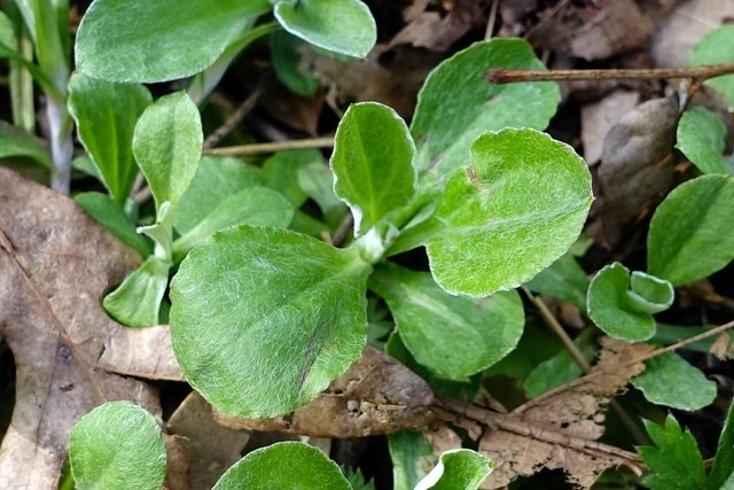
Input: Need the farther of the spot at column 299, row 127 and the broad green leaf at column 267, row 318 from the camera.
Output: The farther one is the spot at column 299, row 127.
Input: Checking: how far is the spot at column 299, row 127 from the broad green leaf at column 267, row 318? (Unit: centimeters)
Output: 8 cm or so.
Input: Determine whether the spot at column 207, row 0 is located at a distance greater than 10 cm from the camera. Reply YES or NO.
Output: YES
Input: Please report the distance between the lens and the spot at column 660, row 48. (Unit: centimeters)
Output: 28 cm, roughly.
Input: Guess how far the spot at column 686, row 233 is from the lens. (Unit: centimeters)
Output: I'd estimate 24 cm.
